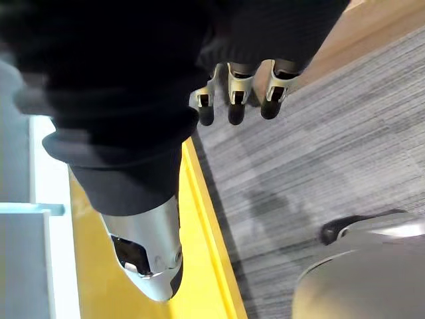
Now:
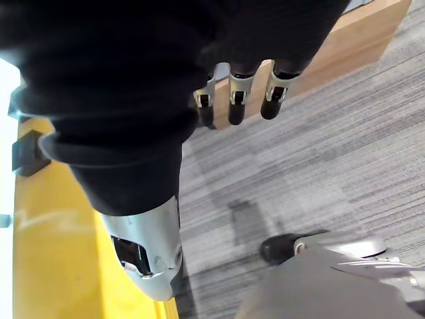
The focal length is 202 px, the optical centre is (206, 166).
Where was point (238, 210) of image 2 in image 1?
[292, 192]
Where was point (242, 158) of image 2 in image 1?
[292, 136]
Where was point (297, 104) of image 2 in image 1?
[357, 70]
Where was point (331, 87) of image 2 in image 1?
[397, 47]
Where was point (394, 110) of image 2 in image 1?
out of view
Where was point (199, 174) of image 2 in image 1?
[244, 156]
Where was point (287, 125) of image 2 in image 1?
[346, 95]
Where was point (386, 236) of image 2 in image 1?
out of view
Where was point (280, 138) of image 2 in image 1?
[338, 110]
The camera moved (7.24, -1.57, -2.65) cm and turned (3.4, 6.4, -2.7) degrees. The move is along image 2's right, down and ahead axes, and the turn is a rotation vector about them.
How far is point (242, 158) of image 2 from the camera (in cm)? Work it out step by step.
Match in image 1: (292, 136)
Lens distortion: small
Corrected for the turn = (292, 136) rotated by (-3.4, -6.4, 2.7) degrees = (267, 152)
Parallax in x = 267 − 242 = 25 px
Pixels from centre = 267 − 206 = 61 px
Depth = (focal length × move right − pixels from centre × move ahead) ÷ parallax = (202 × 7.24 − 61 × (-2.65)) ÷ 25 = (1462.48 − (-161.65)) ÷ 25 = 1624.13 ÷ 25 = 65.0 cm
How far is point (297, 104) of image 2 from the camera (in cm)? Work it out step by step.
Match in image 1: (357, 70)
Lens distortion: small
Corrected for the turn = (357, 70) rotated by (-3.4, -6.4, 2.7) degrees = (325, 96)
Parallax in x = 325 − 297 = 28 px
Pixels from centre = 325 − 206 = 119 px
Depth = (focal length × move right − pixels from centre × move ahead) ÷ parallax = (202 × 7.24 − 119 × (-2.65)) ÷ 28 = (1462.48 − (-315.35)) ÷ 28 = 1777.83 ÷ 28 = 63.5 cm
